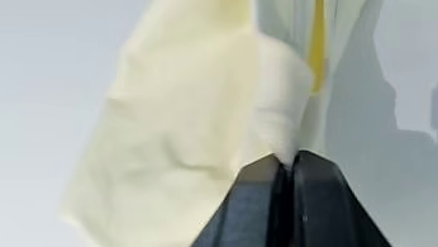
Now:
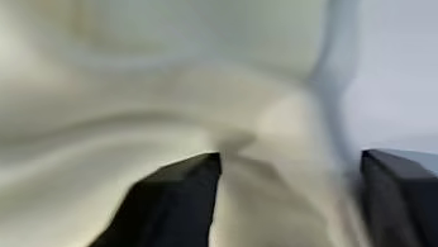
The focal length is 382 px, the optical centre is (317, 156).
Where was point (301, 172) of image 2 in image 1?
[356, 45]
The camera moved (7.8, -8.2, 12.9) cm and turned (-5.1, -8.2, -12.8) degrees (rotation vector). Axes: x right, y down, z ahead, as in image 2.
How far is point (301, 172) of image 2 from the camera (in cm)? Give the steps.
Match in image 1: (356, 45)
Lens distortion: small
Corrected for the turn = (356, 45) rotated by (5.1, 8.2, 12.8) degrees = (443, 22)
Shift in y = 22 − 172 = -150 px
Pixels from centre = 22 − 156 = -134 px
Depth = (focal length × move down − pixels from centre × move ahead) ÷ shift = (382 × (-8.2) − (-134) × 12.9) ÷ (-150) = (-3132.4 − (-1728.6)) ÷ (-150) = -1403.8 ÷ (-150) = 9.4 cm
